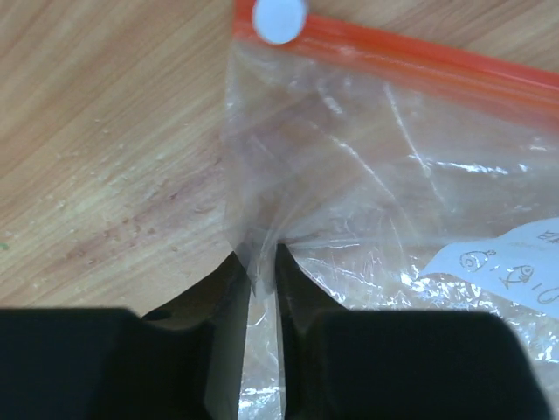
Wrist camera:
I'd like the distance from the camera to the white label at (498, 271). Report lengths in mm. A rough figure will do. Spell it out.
one hundred forty-seven millimetres
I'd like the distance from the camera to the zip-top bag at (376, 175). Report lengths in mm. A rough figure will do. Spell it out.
one hundred thirty-four millimetres
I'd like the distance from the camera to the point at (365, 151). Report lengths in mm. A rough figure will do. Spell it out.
one hundred thirty millimetres
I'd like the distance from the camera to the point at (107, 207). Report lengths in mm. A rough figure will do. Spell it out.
one hundred forty-nine millimetres
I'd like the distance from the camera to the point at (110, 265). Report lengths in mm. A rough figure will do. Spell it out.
one hundred sixty-two millimetres
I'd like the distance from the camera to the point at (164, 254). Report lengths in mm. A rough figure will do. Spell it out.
one hundred fifty-seven millimetres
